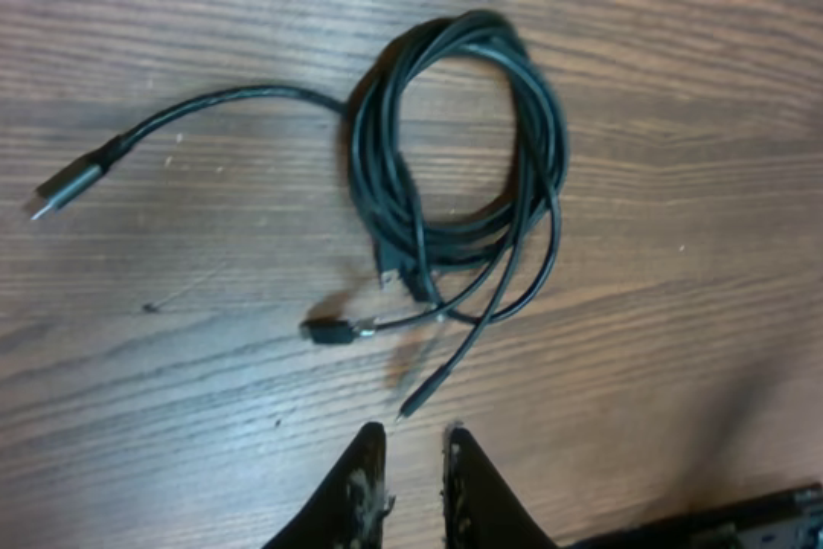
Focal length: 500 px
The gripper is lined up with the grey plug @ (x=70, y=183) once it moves 5.0 inches left and 0.9 inches up.
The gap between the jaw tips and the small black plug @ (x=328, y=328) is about 5.9 inches.
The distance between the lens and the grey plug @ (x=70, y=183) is 7.0 inches.
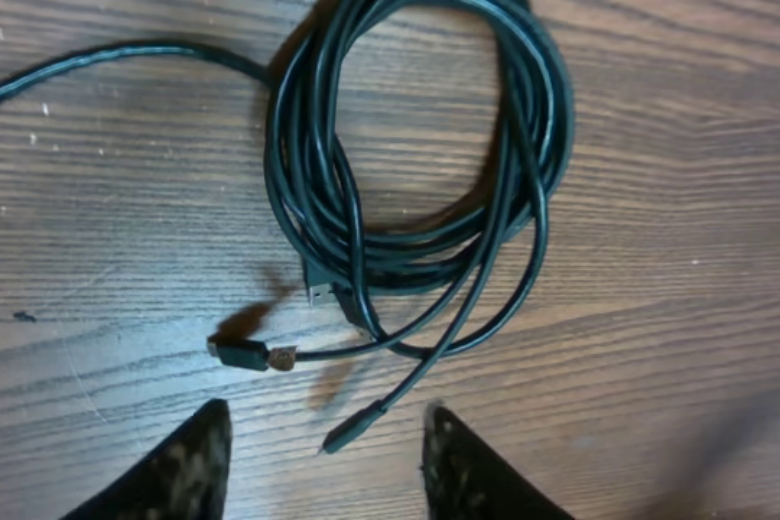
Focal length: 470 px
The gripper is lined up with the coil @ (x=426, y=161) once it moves 1.4 inches right and 1.1 inches up.
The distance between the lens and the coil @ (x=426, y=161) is 7.1 inches.
